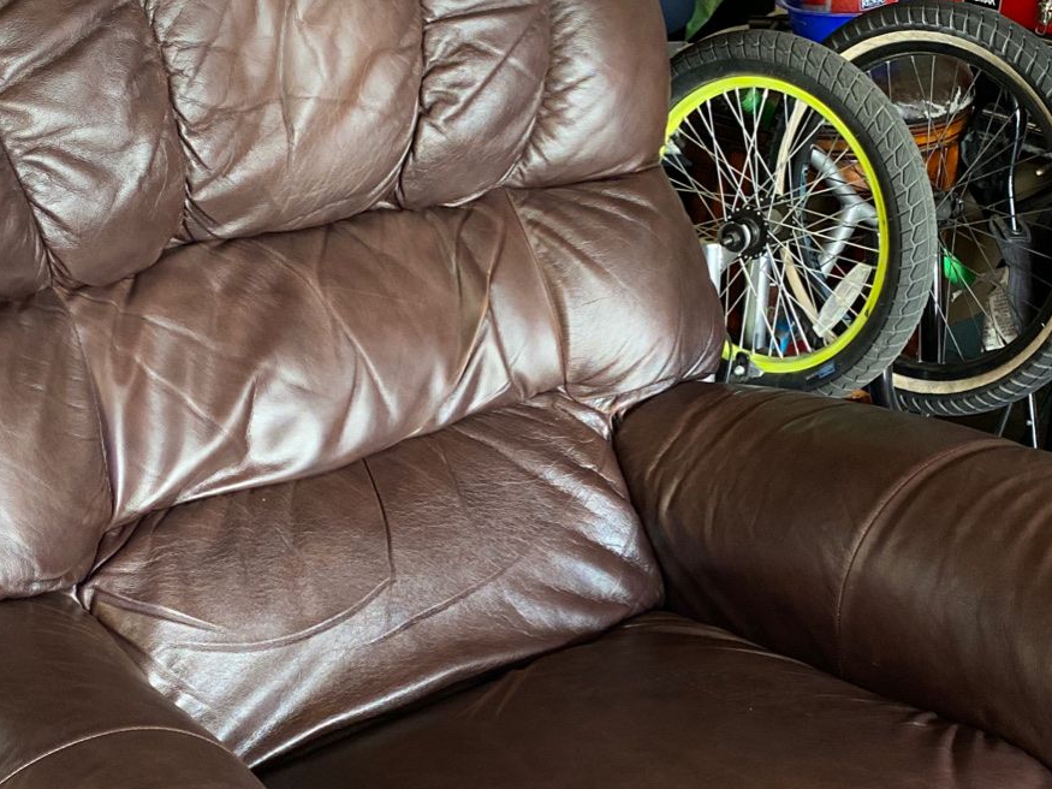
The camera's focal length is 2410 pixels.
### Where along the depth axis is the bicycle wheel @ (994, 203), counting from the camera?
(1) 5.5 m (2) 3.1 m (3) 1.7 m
2

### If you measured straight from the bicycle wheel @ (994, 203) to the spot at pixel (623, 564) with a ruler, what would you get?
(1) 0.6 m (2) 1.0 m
2

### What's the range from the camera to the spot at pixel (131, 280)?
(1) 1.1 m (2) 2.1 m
2

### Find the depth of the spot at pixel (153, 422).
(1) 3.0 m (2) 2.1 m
2

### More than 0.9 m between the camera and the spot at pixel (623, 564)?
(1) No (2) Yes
2

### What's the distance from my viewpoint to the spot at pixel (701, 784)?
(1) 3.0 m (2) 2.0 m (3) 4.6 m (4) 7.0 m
2

